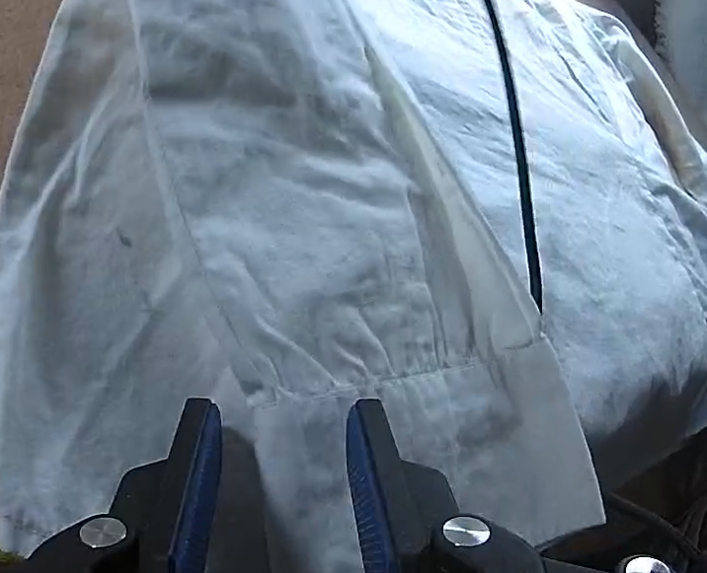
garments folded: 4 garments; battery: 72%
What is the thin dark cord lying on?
White fabric
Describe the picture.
A black gripper with blue pads is held over the sleeve of a wrinkled white shirt, with a thin dark cord lying across the fabric.
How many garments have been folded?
4 garments
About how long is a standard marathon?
About 42 kilometres
What's the distance between the sleeve cuff at pixel [480, 441] and the white shirt at pixel [316, 119]?
10.3cm
